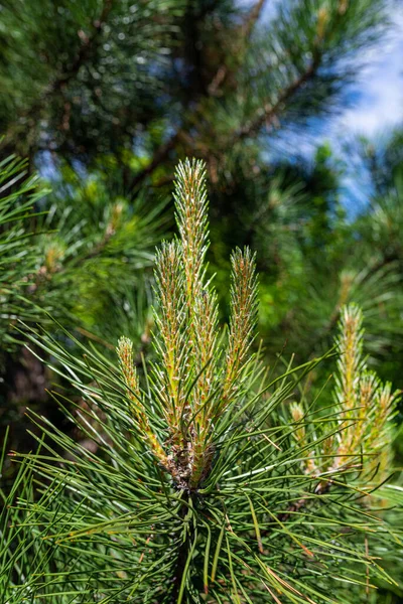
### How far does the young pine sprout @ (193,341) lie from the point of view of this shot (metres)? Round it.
0.49 metres

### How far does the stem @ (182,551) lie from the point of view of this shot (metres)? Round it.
0.53 metres

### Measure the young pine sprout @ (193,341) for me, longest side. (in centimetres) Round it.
17 centimetres

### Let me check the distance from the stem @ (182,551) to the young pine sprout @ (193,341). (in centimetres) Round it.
13 centimetres

